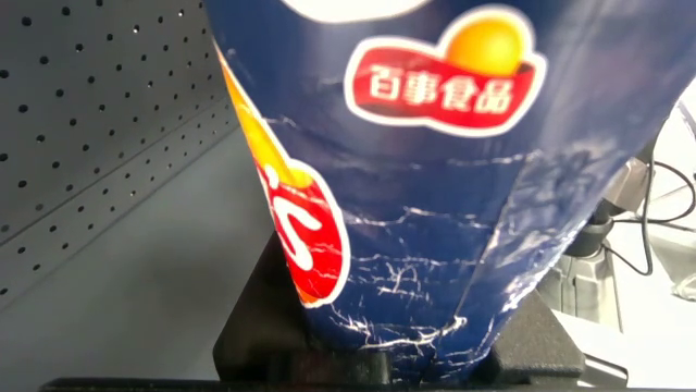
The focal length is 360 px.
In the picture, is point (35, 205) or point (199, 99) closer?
point (35, 205)

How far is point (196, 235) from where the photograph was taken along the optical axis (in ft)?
1.111

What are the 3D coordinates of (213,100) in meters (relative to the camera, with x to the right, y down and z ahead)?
(-0.140, -0.105, 0.372)

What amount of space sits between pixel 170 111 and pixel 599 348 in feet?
1.533

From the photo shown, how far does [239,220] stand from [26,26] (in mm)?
215

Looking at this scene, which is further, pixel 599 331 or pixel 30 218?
pixel 599 331

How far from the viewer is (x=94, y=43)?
0.781ft

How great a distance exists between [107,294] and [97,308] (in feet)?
0.040

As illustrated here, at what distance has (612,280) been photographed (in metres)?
0.400

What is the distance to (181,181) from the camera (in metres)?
0.374

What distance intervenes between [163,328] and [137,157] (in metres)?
0.148

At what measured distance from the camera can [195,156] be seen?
0.383 m

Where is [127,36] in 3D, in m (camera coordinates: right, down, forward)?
(-0.160, -0.120, 0.258)

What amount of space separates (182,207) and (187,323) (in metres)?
0.123

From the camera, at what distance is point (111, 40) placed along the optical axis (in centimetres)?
24.8

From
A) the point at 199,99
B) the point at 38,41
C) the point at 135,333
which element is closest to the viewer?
the point at 38,41

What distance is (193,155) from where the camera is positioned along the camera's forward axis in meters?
0.378

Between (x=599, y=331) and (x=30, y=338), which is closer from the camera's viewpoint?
(x=30, y=338)

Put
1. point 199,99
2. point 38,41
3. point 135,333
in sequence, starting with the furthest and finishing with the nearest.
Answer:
1. point 199,99
2. point 135,333
3. point 38,41

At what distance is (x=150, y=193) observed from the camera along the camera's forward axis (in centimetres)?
34.3

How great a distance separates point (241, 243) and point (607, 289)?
15.75 inches

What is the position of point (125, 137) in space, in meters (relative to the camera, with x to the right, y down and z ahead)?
(-0.183, -0.052, 0.292)

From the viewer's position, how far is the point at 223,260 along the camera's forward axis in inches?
12.96
